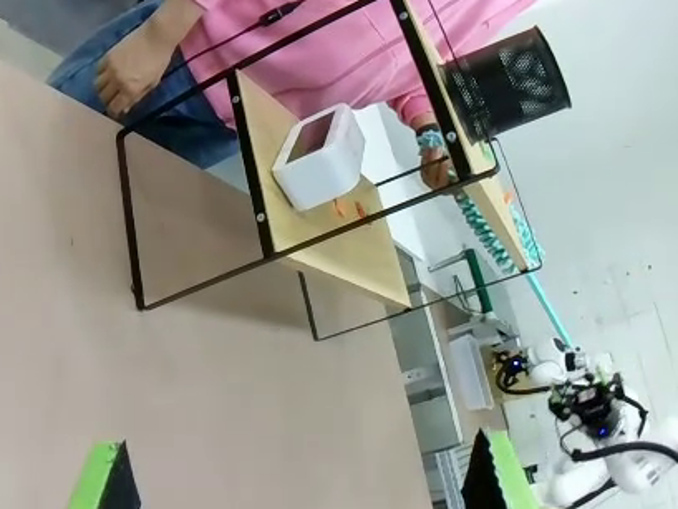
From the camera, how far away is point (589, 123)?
335.1 centimetres

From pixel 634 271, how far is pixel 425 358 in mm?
1960

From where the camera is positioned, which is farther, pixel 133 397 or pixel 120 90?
pixel 120 90

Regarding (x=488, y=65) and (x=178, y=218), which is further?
(x=178, y=218)

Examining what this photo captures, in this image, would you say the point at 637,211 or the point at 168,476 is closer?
the point at 168,476

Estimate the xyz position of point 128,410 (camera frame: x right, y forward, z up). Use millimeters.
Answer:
(-179, 476, -132)

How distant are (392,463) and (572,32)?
249.0cm

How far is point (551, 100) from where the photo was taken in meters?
0.51

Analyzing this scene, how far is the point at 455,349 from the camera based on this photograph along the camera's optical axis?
2.25 metres

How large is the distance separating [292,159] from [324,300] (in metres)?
0.48

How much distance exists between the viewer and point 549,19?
2615 millimetres

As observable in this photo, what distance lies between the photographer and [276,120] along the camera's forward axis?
1.998 ft

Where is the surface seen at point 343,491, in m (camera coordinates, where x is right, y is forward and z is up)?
(0.011, 0.803, -0.335)

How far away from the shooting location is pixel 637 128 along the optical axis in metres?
3.45

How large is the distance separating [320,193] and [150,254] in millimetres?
188

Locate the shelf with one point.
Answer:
[367, 254]

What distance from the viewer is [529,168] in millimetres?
3671

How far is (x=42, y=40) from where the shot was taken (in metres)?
1.53
